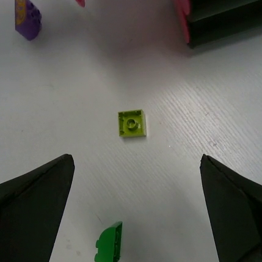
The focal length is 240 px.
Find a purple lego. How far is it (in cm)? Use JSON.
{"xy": [27, 14], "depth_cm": 34.4}
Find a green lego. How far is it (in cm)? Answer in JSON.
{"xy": [108, 245], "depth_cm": 27.8}
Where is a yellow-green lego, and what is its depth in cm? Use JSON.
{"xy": [132, 123], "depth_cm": 31.5}
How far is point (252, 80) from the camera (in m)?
0.307
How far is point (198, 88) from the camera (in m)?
0.317
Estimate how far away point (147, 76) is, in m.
0.331
